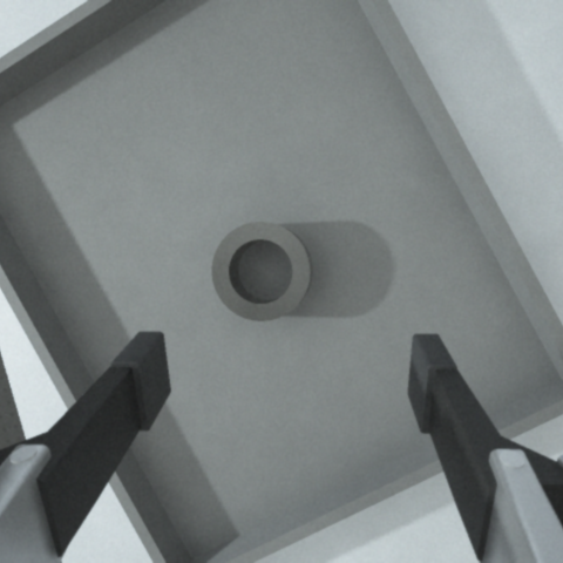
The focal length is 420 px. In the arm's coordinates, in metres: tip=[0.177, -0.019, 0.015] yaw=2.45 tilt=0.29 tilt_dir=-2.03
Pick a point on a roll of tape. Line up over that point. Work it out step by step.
Roll of tape: at (232, 282)
Going straight down, the gripper lands at: (310, 324)
Offset right in the image ≈ -0.038 m
Offset up in the image ≈ 0.024 m
Image right, in the arm's axes = (cos(yaw), sin(yaw)) = (cos(2.45), sin(2.45)) = (-0.770, 0.638)
Image up, in the arm's axes = (-sin(yaw), cos(yaw)) = (-0.638, -0.770)
Move = offset right × image right + offset up × image up = -0.038 × (-0.770, 0.638) + 0.024 × (-0.638, -0.770) = (0.014, -0.043) m
Target = tip + move = (0.177, -0.019) + (0.014, -0.043) = (0.191, -0.062) m
Distance to move = √(0.014² + (-0.043)²) = 0.045 m
Lined up before moving (within 0.02 m)? 0.045 ≥ 0.02, so no
